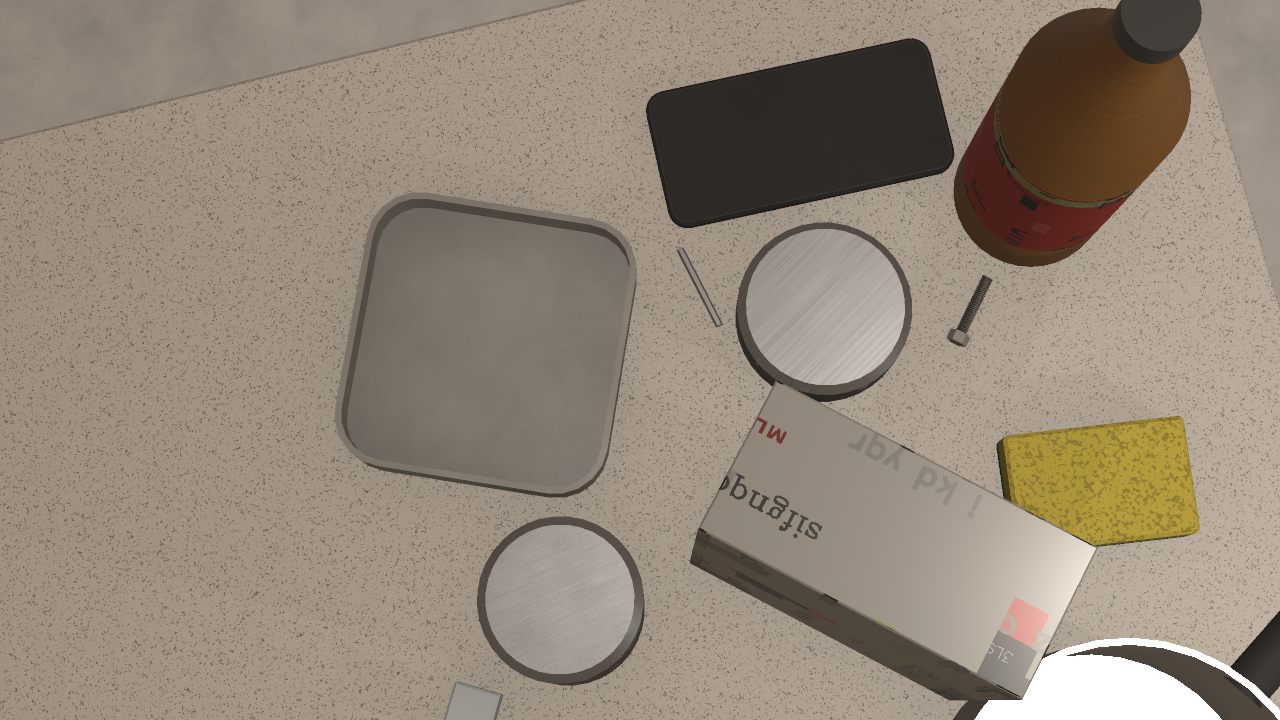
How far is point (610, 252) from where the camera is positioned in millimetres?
1132

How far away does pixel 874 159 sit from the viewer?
1133mm

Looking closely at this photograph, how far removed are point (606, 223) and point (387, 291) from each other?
0.379 feet

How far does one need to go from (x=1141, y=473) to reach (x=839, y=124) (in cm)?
22.8

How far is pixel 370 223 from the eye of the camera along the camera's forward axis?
113.8 cm

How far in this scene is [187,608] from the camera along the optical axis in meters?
1.110

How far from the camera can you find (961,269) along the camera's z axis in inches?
44.59

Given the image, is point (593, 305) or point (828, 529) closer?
point (828, 529)

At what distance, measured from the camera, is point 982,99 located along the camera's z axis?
1146 mm

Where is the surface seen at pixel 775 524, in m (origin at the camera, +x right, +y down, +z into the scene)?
(0.053, 0.065, 0.892)

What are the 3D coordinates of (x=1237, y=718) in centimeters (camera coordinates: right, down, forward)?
(28.2, 16.9, 106.6)

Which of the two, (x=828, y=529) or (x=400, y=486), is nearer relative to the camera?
(x=828, y=529)

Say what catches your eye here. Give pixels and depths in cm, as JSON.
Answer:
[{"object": "sponge", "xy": [1105, 480], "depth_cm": 109.1}, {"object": "phone", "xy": [799, 133], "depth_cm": 113.5}]

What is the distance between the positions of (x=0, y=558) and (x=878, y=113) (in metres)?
0.488

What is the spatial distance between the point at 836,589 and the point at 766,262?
0.826ft

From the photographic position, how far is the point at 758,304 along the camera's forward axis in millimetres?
1095

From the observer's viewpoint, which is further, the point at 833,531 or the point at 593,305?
the point at 593,305

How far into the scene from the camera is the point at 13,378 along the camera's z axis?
1127mm
